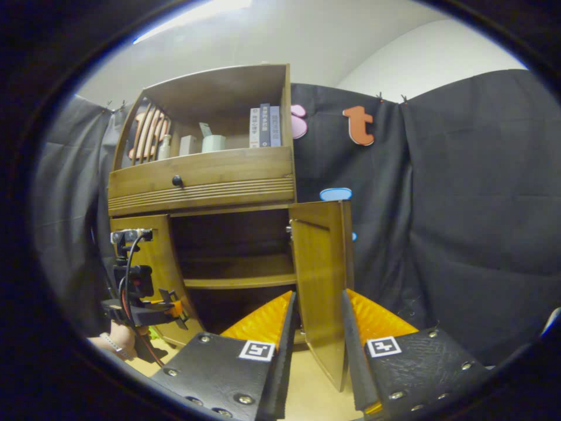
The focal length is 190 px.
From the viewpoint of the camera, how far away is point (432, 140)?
63.4 cm

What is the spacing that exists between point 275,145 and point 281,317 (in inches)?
23.44

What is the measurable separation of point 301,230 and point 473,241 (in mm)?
693

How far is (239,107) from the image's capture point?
0.747m

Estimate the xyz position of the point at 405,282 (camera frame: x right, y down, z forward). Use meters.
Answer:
(0.599, 0.407, 0.721)

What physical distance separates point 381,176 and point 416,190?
19.1 centimetres

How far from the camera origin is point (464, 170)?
0.477 meters

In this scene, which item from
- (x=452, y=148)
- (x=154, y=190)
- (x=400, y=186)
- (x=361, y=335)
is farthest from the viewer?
(x=400, y=186)

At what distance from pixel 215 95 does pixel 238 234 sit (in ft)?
2.190

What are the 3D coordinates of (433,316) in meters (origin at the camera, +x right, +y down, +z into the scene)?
(0.659, 0.554, 0.510)

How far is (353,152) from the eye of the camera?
846 mm

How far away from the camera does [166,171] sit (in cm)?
37.4

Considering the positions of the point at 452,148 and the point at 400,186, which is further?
the point at 400,186

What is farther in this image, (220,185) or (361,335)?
(220,185)

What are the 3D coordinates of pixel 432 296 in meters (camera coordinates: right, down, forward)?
(0.647, 0.439, 0.548)

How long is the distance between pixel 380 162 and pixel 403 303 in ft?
2.768

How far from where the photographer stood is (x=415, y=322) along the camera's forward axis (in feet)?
1.979

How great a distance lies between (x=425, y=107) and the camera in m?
0.649

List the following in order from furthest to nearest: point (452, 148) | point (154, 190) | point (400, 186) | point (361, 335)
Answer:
point (400, 186) > point (452, 148) > point (154, 190) > point (361, 335)

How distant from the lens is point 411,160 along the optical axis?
77.0 centimetres

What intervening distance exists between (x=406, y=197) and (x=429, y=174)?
0.177 metres

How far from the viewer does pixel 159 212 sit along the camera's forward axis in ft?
1.217
